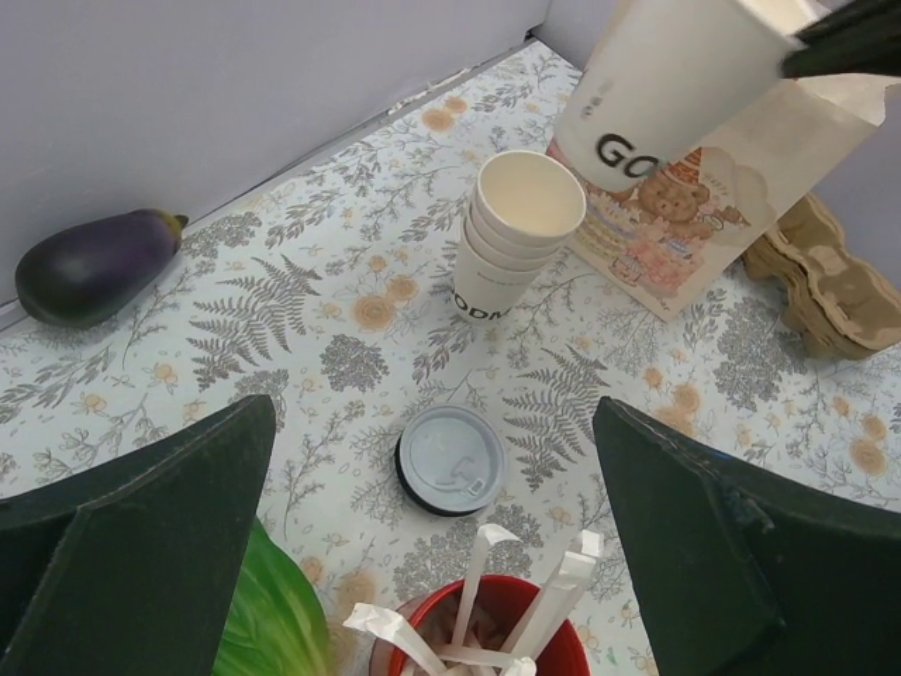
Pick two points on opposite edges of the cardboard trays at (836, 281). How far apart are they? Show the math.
Physical size: about 10.3 cm
Edge pixels: (788, 324), (862, 259)
Size in pixels = sqrt((862 - 788)^2 + (324 - 259)^2) = 98 px
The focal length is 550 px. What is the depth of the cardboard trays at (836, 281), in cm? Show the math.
Depth = focal length * physical size / size in pixels = 550 * 10.3 / 98 = 57.8 cm
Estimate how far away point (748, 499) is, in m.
0.079
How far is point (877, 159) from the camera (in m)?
0.643
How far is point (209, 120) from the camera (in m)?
0.496
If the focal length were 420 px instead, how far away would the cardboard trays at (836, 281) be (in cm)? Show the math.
Depth = focal length * physical size / size in pixels = 420 * 10.3 / 98 = 44.1 cm
